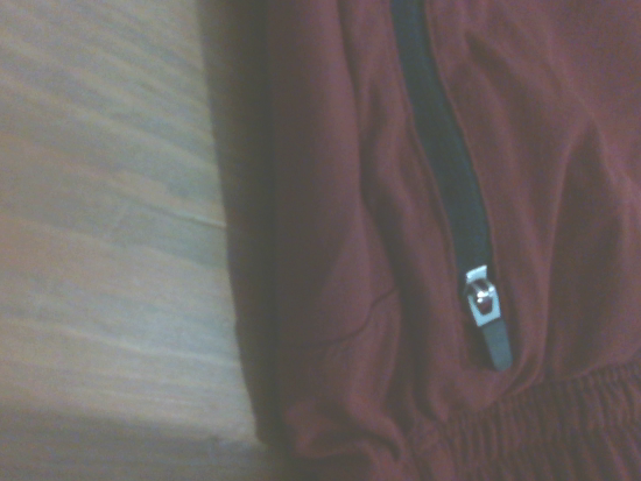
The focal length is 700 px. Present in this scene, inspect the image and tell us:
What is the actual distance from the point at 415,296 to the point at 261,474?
44 millimetres

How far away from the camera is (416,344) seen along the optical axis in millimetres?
138

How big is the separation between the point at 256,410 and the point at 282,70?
0.197 ft

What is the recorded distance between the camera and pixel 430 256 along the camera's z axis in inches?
5.32

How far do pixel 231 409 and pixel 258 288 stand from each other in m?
0.02

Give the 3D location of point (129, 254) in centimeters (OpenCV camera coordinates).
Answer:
(-2.9, 0.2, 10.5)

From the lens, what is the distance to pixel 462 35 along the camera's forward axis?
0.477 ft

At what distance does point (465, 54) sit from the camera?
0.15 meters

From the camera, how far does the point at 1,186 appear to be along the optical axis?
0.09m

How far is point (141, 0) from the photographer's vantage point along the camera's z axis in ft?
0.34

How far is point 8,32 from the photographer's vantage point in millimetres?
90

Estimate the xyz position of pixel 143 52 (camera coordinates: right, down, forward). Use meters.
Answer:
(-0.026, -0.028, 0.104)

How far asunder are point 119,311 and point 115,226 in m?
0.01

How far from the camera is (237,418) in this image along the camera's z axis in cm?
12.4

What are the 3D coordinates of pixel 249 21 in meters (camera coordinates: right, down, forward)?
(-0.012, -0.036, 0.118)

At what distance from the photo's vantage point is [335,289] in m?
0.12

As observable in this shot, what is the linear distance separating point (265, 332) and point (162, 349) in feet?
0.07
